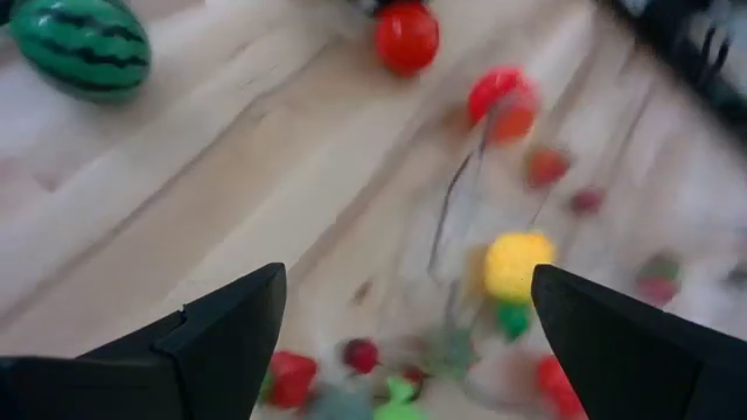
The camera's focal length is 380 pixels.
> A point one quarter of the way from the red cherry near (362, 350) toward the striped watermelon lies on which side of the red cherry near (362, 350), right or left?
Left.
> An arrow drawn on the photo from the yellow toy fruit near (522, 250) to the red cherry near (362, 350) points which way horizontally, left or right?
Left.
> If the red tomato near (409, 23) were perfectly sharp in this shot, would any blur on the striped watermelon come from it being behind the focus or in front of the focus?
In front of the focus.
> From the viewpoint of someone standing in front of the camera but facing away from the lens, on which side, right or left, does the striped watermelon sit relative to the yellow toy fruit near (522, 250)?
Left.
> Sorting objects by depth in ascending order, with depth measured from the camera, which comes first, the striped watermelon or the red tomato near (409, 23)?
The striped watermelon.
